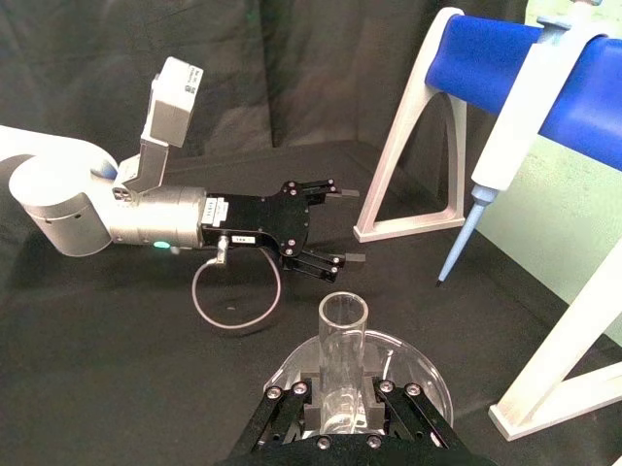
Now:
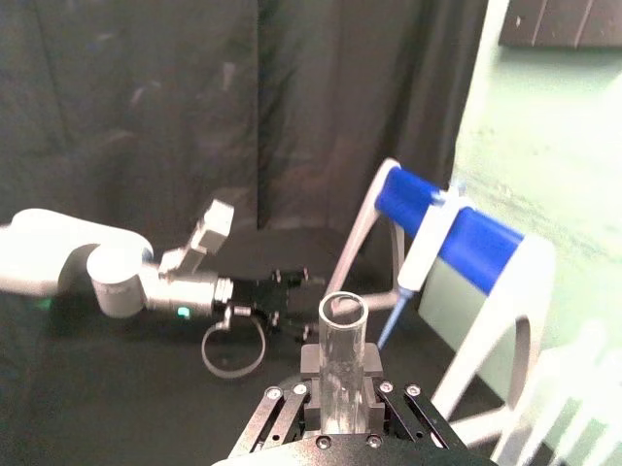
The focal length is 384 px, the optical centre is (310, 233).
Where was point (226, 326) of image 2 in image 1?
[221, 262]
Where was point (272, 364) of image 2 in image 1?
[292, 309]
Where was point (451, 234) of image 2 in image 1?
[567, 91]
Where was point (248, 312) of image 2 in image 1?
[252, 240]
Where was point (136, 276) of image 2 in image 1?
[83, 195]
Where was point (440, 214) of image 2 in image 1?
[552, 55]
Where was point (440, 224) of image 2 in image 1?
[551, 74]
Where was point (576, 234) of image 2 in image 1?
out of view
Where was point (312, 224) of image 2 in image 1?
[339, 138]
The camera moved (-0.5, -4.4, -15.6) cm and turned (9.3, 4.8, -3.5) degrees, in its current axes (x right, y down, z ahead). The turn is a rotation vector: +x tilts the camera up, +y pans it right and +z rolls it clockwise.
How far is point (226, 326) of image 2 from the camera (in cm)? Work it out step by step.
Match in image 1: (221, 262)
Lens distortion: small
Corrected for the turn = (221, 262) rotated by (-9.3, -4.8, 3.5) degrees = (180, 321)
Parallax in x = 180 - 226 = -46 px
Pixels from centre = 180 - 310 = -130 px
Depth = (focal length · move right - pixels from centre · move ahead) / parallax = (384 · (-0.5) - (-130) · (-15.6)) / (-46) = (-192 - 2028) / (-46) = -2220 / (-46) = 48.3 cm
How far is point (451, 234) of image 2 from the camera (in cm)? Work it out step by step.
Match in image 1: (567, 91)
Lens distortion: small
Corrected for the turn = (567, 91) rotated by (-9.3, -4.8, 3.5) degrees = (519, 177)
Parallax in x = 519 - 451 = 68 px
Pixels from centre = 519 - 310 = 209 px
Depth = (focal length · move right - pixels from centre · move ahead) / parallax = (384 · (-0.5) - 209 · (-15.6)) / 68 = (-192 - (-3260.4)) / 68 = 3068.4 / 68 = 45.1 cm
